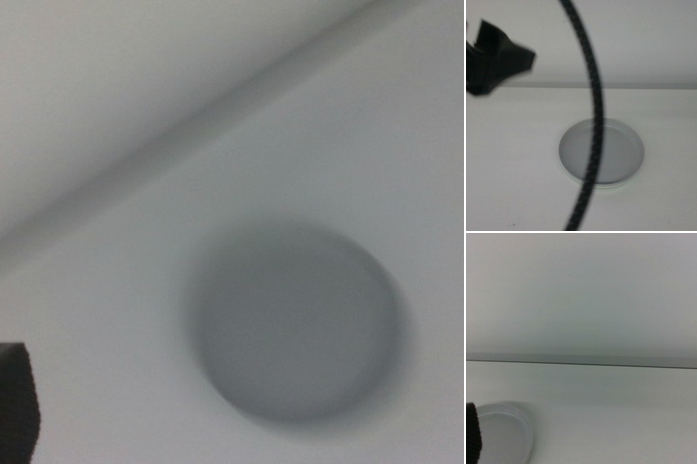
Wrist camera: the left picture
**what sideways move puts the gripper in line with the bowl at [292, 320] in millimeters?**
47 right

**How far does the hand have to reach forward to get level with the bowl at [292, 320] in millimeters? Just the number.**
367

